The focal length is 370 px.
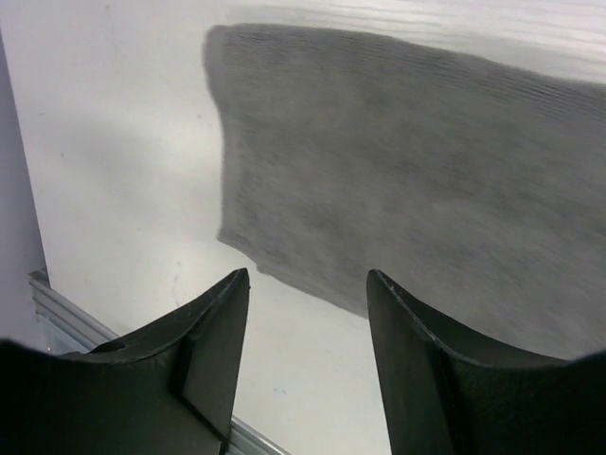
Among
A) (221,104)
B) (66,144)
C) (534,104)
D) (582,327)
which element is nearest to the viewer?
(534,104)

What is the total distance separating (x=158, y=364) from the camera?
6.2cm

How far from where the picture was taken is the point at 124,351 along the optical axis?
69 mm

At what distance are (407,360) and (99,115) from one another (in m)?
0.38

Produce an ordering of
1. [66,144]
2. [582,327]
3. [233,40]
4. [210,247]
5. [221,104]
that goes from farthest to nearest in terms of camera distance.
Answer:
[66,144]
[210,247]
[221,104]
[233,40]
[582,327]

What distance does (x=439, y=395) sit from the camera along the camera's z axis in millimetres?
65

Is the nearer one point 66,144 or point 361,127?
point 361,127

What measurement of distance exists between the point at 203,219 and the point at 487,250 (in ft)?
0.78

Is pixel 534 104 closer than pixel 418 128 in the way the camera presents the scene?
Yes

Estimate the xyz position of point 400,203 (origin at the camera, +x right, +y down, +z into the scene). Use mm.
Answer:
(59, -20, 245)

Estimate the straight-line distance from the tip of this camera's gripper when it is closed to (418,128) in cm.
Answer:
12.8

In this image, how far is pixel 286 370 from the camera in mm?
359

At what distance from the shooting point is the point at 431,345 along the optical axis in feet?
0.24

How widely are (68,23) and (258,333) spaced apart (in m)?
0.34

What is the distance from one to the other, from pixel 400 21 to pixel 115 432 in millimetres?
226

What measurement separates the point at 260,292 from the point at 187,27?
0.728 feet

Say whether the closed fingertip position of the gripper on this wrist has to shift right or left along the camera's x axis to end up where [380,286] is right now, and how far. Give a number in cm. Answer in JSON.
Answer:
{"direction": "right", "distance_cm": 2.4}

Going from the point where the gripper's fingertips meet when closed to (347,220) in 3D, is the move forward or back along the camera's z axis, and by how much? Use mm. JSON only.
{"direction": "forward", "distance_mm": 119}

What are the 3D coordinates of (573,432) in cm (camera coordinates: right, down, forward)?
(2.7, 2.0, 3.8)

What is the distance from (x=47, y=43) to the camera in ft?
1.18

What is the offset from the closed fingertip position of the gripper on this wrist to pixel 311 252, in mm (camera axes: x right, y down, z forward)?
(2, -3, 144)

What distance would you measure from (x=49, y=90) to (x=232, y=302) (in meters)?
0.41

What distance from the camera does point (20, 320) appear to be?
22.85 inches

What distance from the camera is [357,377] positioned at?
1.043 ft

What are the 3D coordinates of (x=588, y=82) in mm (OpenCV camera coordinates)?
(134, -72, 177)

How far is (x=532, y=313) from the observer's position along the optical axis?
0.23 metres

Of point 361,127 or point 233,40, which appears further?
point 233,40
